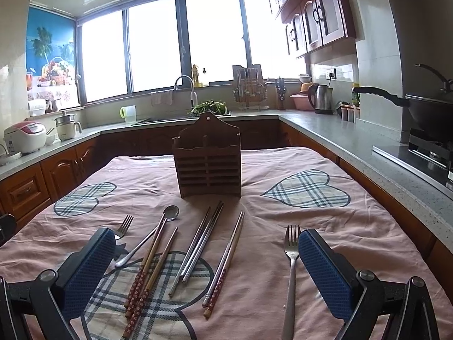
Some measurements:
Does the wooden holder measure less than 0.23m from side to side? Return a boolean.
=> True
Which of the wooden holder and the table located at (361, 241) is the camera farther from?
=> The wooden holder
